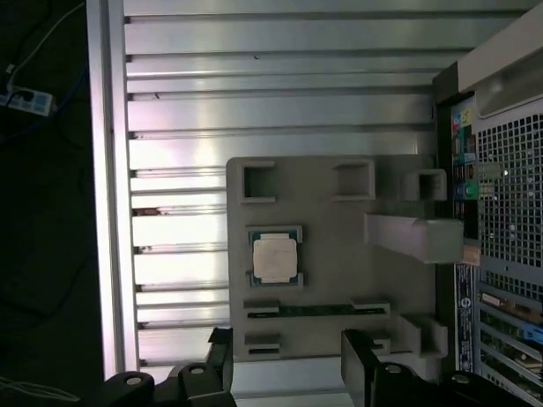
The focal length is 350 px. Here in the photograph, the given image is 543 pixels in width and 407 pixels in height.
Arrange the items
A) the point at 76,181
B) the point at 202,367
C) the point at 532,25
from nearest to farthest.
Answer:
the point at 202,367 < the point at 532,25 < the point at 76,181

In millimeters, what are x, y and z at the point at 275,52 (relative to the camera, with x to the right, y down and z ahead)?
(4, -157, 363)

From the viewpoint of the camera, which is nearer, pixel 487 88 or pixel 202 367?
pixel 202 367

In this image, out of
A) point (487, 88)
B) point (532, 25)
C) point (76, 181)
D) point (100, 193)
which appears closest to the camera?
point (532, 25)

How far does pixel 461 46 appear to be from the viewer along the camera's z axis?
14.55 inches

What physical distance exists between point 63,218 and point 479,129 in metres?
1.191

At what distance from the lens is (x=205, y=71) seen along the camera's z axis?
35.8 cm

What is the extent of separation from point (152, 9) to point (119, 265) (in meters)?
0.266

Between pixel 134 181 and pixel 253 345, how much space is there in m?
0.203

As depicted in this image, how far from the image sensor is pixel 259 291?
35.5 centimetres

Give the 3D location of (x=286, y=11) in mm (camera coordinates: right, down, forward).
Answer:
(15, -199, 361)

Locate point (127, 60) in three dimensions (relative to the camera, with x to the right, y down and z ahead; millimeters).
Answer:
(-148, -147, 355)

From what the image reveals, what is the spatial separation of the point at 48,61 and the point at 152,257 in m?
1.103

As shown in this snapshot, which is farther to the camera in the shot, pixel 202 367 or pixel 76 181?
pixel 76 181

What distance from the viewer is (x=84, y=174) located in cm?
112.4

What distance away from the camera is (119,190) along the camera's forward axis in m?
0.355

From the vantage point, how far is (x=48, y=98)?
1.099 meters

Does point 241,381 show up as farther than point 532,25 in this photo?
Yes

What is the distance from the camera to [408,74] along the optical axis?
1.207ft

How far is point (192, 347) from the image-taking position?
362mm

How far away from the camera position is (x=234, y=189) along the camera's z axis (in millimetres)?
354

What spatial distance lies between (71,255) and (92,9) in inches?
38.64

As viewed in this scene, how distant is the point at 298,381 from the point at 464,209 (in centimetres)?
24.4
